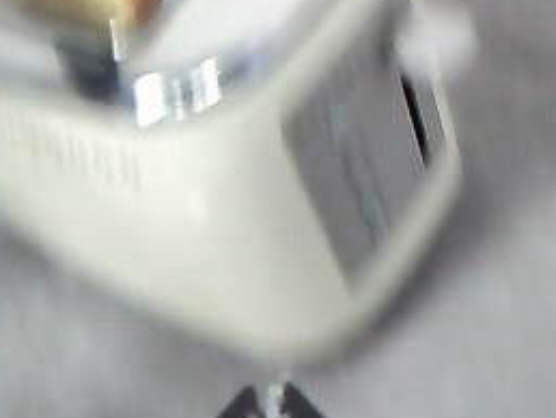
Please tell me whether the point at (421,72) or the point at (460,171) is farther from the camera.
point at (460,171)
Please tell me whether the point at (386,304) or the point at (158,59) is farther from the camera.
point at (386,304)
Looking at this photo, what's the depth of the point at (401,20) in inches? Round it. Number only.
14
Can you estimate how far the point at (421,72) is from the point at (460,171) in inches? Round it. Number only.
4
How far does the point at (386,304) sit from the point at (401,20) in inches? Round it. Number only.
6
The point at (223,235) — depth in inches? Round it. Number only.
14
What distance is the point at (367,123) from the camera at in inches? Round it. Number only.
15
